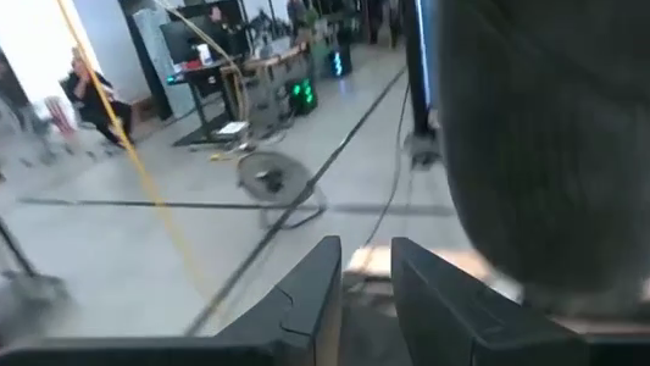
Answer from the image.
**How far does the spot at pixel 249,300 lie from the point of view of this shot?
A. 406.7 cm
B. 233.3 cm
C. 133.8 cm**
B

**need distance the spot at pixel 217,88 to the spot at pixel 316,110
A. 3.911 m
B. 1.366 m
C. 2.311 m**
B

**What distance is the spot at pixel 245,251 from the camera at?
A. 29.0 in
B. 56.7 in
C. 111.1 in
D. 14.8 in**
C

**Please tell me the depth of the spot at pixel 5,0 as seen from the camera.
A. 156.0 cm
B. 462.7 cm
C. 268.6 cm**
B

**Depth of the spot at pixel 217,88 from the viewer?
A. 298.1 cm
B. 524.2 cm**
B

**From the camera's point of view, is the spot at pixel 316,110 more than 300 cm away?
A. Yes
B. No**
A

